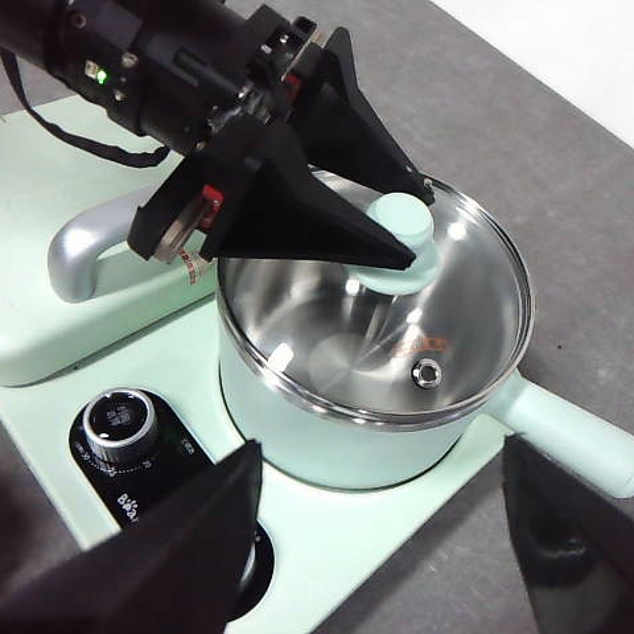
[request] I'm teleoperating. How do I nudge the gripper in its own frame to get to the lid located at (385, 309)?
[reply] 0.1 cm to the right; 4.0 cm down; 19.1 cm forward
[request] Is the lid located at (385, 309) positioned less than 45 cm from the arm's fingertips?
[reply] yes
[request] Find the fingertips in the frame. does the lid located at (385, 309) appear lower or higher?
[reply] higher
